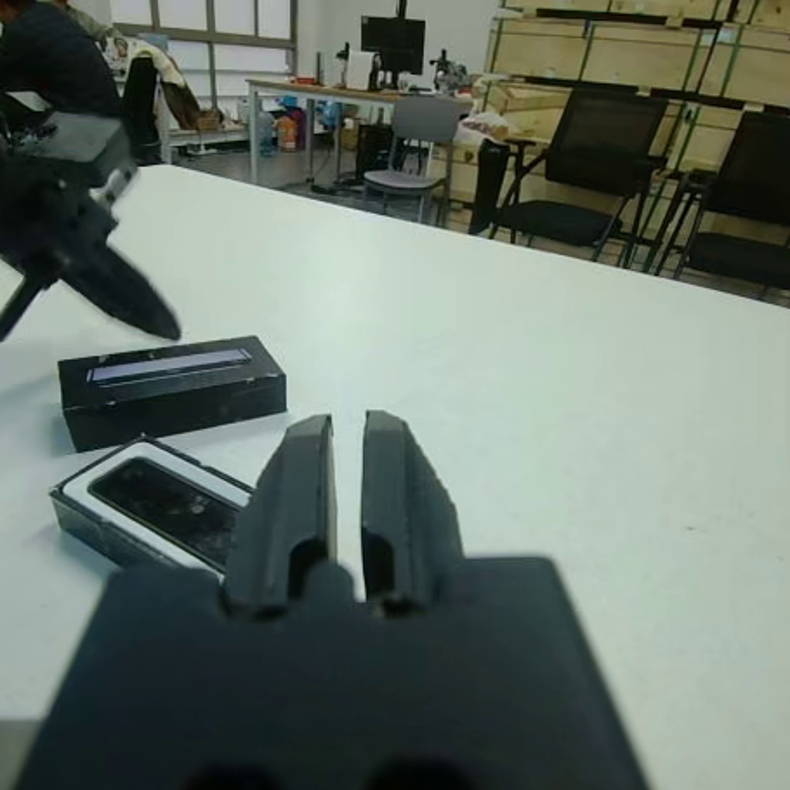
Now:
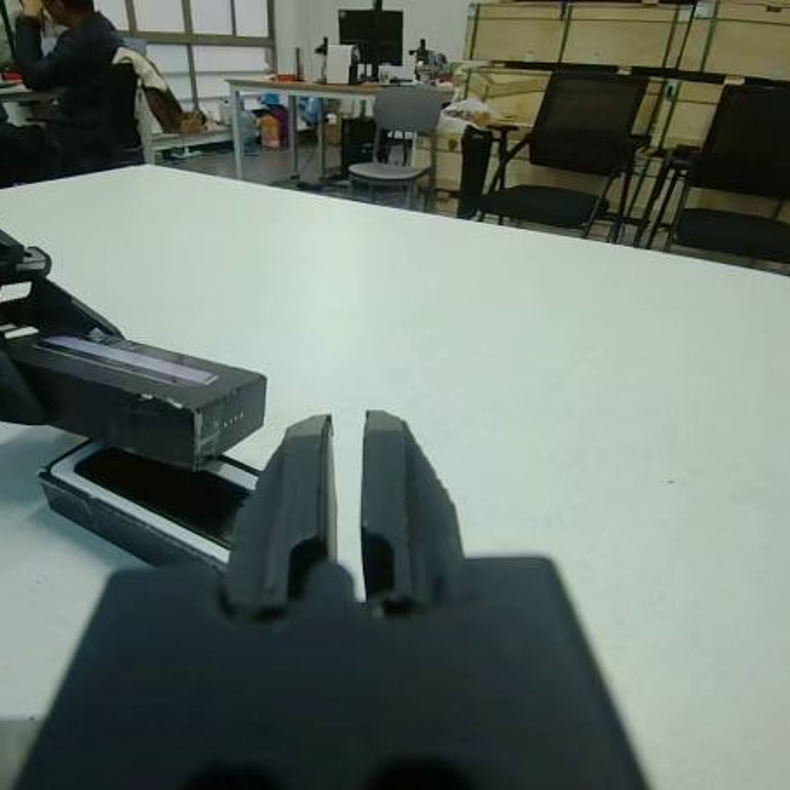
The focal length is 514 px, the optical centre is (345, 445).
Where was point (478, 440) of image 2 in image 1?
[492, 473]
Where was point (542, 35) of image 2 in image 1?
[564, 52]
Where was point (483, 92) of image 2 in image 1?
[502, 106]
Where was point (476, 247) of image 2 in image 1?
[488, 264]
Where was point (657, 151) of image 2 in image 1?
[673, 174]
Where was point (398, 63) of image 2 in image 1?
[418, 72]
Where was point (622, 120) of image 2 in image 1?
[639, 141]
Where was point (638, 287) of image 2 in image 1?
[654, 318]
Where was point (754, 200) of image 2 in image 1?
[767, 227]
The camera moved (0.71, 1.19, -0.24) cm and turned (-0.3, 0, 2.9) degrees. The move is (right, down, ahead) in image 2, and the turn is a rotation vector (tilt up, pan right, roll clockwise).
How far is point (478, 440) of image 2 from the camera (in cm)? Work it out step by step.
Same point in image 1: (492, 473)
Lens distortion: small
Corrected for the turn = (492, 473) rotated by (0.3, 0, -2.9) degrees = (493, 463)
Disparity in y = 463 - 440 = 23 px
Pixels from centre = 463 - 445 = 18 px
Depth = (focal length * move down - pixels from centre * move ahead) / disparity = (514 * 1.19 - 18 * (-0.24)) / 23 = (611.66 - (-4.32)) / 23 = 615.98 / 23 = 26.8 cm
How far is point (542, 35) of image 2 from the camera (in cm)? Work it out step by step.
Same point in image 1: (564, 52)
Lens distortion: small
Corrected for the turn = (564, 52) rotated by (0.3, 0, -2.9) degrees = (545, 37)
Disparity in x = 545 - 542 = 3 px, too small to triangulate
Depth by eye: about 265.1 cm
